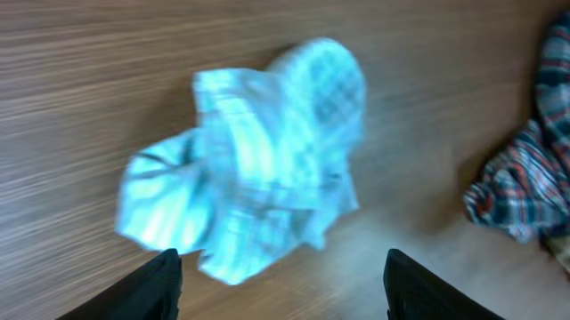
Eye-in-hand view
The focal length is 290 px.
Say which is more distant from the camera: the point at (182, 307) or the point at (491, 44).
point at (491, 44)
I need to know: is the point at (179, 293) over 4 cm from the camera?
Yes
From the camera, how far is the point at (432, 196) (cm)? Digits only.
29.6
